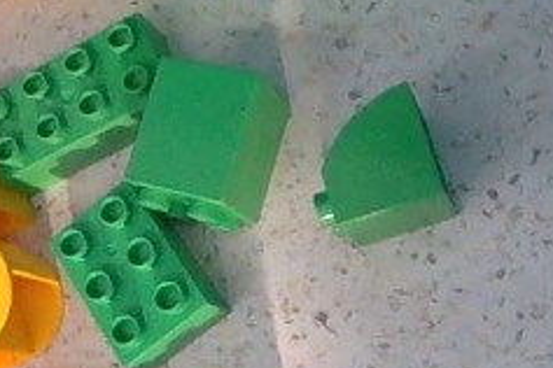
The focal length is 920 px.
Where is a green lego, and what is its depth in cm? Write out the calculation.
Location: (131, 273)
Edge pixels: (86, 212), (183, 347)
Size in pixels = sqrt((183 - 86)**2 + (347 - 212)**2) = 166 px
Physical size ~ 5.0 cm
Depth = focal length * physical size / size in pixels = 920 * 5.0 / 166 = 27.7 cm
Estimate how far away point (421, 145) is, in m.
0.23
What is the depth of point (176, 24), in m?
0.30
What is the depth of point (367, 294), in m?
0.26
